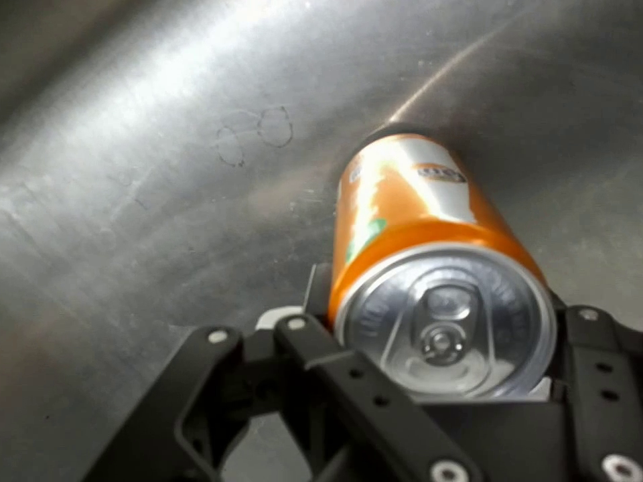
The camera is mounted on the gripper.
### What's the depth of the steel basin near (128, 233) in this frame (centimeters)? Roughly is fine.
23 cm.

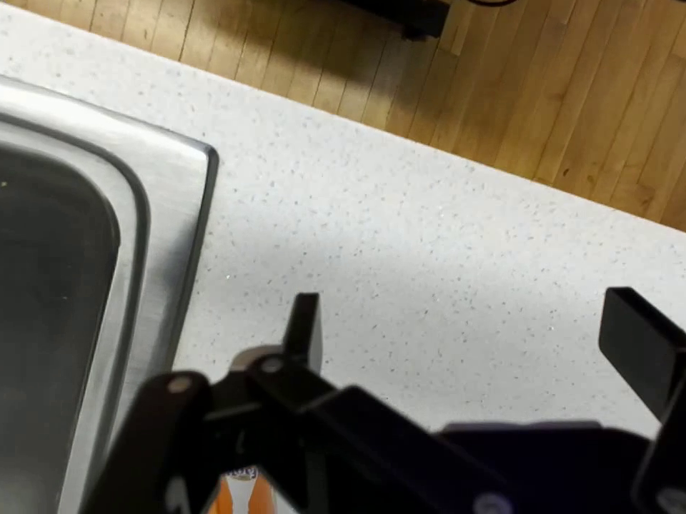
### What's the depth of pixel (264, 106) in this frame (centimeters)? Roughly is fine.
35 cm.

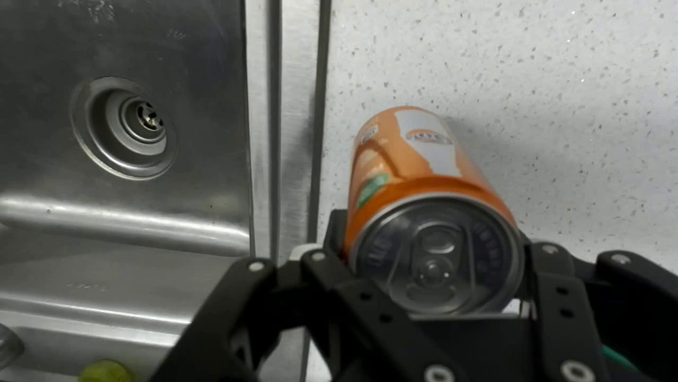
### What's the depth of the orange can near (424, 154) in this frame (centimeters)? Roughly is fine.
14 cm.

